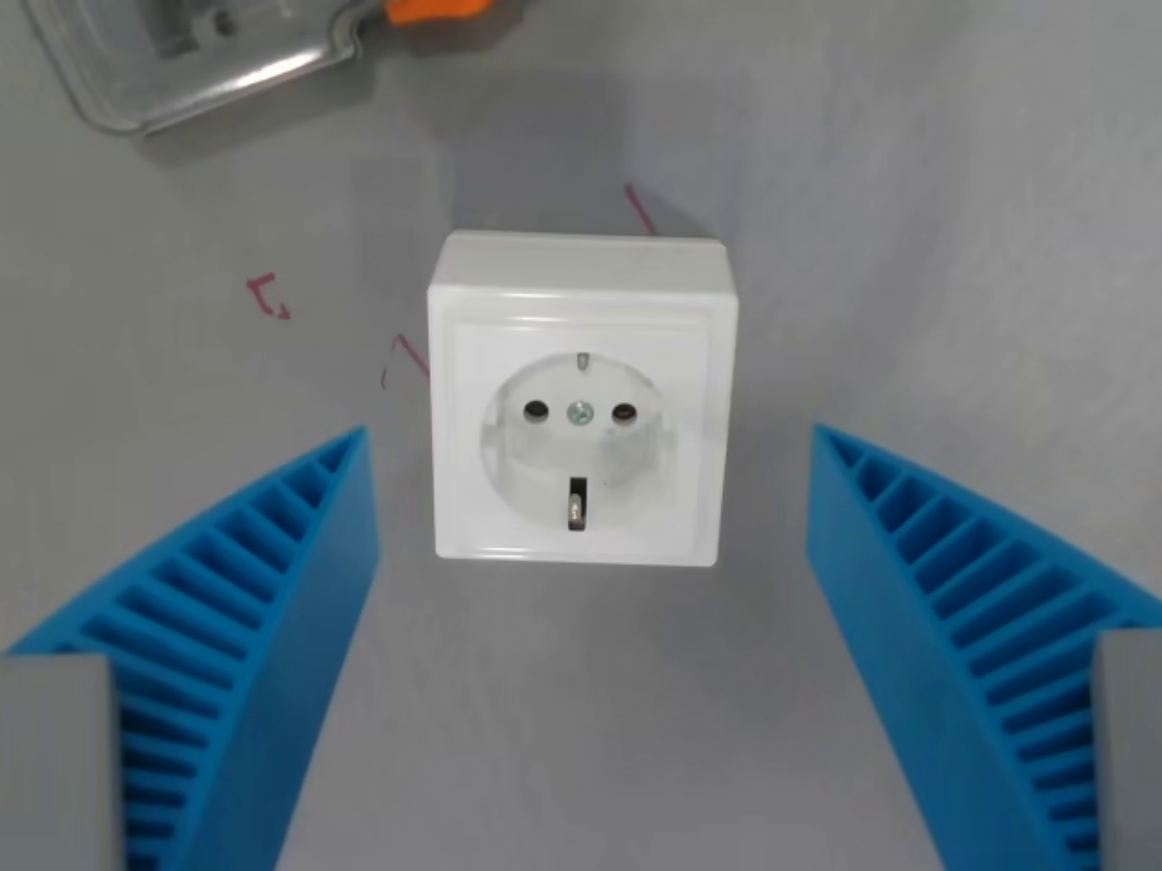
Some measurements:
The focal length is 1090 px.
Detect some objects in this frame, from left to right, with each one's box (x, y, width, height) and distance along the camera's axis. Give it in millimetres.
1. clear plastic case: [25, 0, 358, 134], 235 mm
2. white power socket: [428, 232, 309, 334], 230 mm

